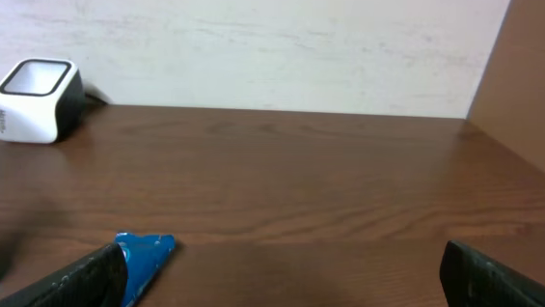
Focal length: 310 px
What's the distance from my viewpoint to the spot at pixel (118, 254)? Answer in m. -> 0.091 m
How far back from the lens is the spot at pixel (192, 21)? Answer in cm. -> 52.6 cm
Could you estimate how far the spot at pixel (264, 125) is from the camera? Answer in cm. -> 56.6 cm
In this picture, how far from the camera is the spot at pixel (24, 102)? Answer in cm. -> 41.7 cm
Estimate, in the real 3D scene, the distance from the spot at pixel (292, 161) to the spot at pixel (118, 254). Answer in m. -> 0.381 m
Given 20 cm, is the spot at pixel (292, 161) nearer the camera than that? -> Nope
